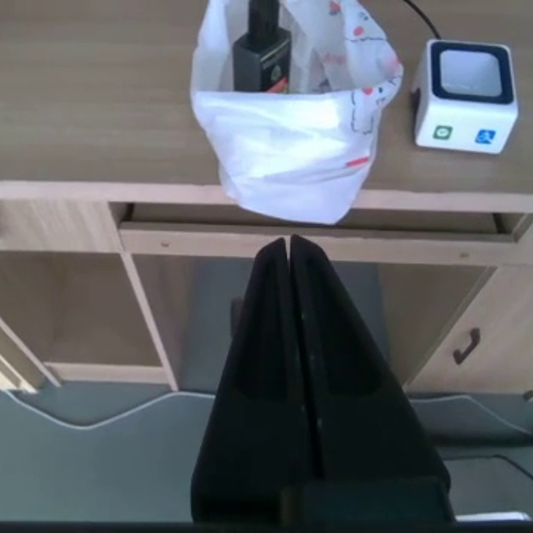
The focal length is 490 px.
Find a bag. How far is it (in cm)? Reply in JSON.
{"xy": [292, 133], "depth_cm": 44.6}
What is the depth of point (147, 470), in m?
1.04
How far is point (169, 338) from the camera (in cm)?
99.9
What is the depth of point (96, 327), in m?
1.09
